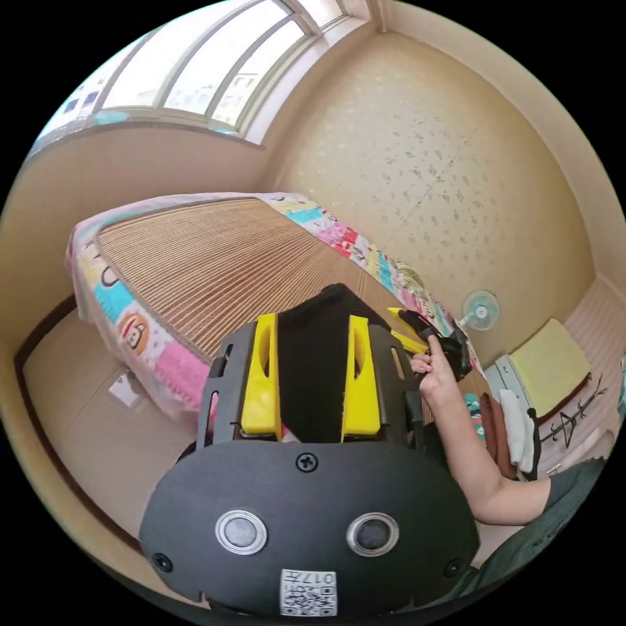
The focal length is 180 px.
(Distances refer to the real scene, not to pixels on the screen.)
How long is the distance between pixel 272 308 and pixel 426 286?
5.533ft

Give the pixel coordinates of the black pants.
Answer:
[317, 378]

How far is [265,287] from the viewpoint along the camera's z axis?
46.3cm

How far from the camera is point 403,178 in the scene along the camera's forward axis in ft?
3.850

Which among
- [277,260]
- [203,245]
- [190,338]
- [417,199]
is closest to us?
[190,338]

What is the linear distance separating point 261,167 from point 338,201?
77.6cm

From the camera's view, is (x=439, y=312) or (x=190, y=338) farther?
(x=439, y=312)

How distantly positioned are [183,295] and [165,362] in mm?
141

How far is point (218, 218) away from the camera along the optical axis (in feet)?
1.788

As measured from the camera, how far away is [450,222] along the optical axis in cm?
122.0

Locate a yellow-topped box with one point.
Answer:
(551,365)

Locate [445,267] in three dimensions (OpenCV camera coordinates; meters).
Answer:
(1.212, -0.491, 1.436)

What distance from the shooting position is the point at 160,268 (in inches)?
11.88

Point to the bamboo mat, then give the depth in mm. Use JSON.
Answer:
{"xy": [215, 261], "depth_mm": 416}

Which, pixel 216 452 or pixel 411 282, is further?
pixel 411 282

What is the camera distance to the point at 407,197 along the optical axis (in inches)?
49.27

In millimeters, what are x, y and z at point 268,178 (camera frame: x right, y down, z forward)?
(-461, -1363, 1451)

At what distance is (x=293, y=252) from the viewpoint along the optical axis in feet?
2.231

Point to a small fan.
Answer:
(481, 311)

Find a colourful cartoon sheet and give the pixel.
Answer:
(137, 326)

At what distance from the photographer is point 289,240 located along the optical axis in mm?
732

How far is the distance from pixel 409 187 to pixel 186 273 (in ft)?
5.612
